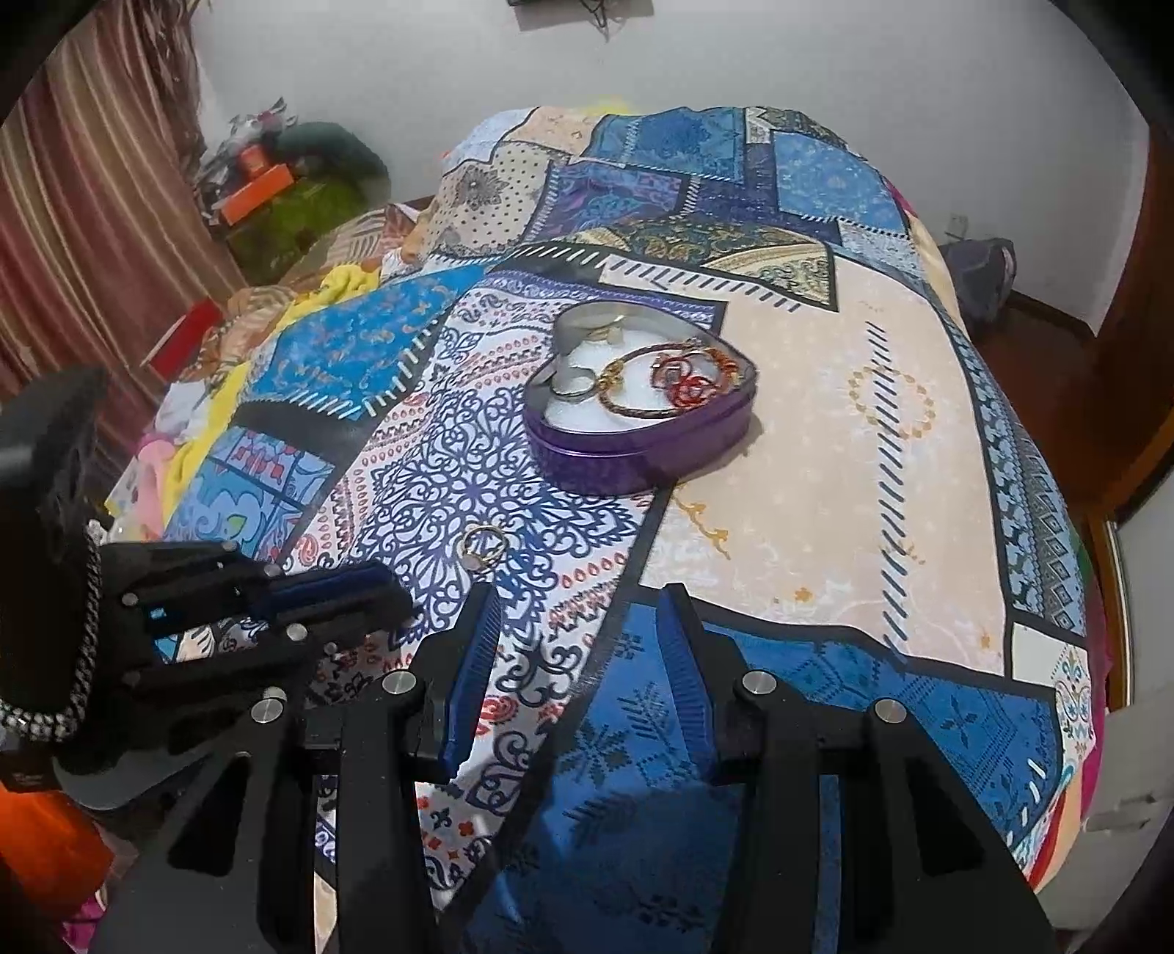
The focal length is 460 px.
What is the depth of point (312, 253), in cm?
100.2
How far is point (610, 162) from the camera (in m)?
0.543
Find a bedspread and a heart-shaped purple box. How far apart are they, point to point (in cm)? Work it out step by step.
Bedspread: pixel (886, 541), depth ~ 15.3 cm
Heart-shaped purple box: pixel (613, 461), depth ~ 17.0 cm
Gap across the image ~ 11.8 cm
Depth gap = 17.0 - 15.3 = 1.7 cm
Distance = sqrt(gap across the image**2 + depth gap**2) = sqrt(11.8**2 + 1.7**2) = 11.9 cm
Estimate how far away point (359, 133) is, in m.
1.210
